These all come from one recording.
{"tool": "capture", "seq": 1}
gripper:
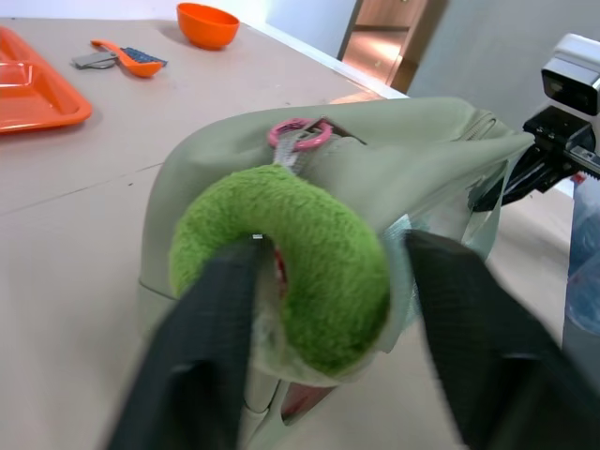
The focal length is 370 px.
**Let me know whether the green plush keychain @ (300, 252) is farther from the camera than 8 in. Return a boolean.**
False

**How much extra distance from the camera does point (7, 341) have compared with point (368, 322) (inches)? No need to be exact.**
Roughly 4 in.

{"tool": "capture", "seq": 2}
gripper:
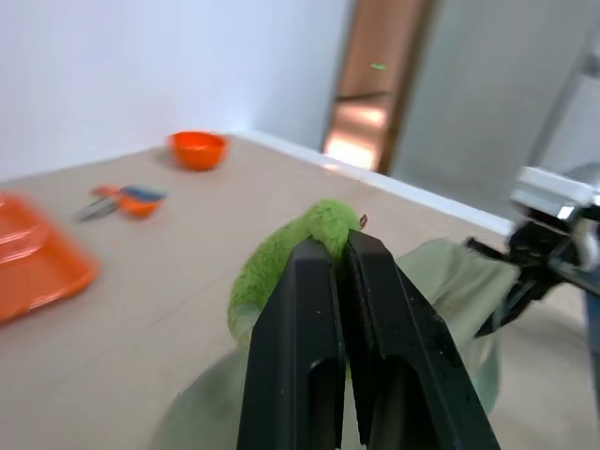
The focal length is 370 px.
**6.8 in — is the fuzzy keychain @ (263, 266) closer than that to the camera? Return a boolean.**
True

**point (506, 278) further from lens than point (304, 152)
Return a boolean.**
False

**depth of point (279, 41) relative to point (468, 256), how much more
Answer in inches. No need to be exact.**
24 in.

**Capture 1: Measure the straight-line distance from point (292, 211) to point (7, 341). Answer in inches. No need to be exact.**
My estimate is 8 in.

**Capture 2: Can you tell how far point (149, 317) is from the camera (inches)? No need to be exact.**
Approximately 14 in.

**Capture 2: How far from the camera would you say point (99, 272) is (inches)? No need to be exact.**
Around 16 in.

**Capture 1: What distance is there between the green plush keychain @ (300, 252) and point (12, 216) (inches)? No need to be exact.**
About 10 in apart.

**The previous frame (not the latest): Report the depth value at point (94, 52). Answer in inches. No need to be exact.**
Roughly 19 in.

